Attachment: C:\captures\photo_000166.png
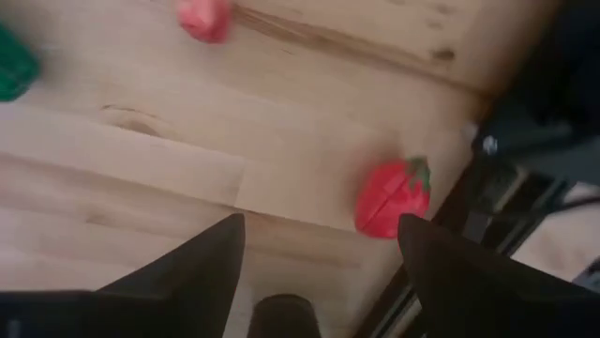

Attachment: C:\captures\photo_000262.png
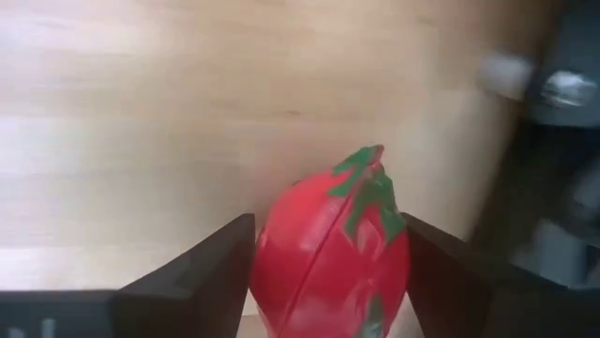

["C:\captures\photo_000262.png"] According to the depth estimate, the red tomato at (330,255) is 3 in from the camera.
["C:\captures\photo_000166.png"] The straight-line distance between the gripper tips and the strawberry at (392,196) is 4 in.
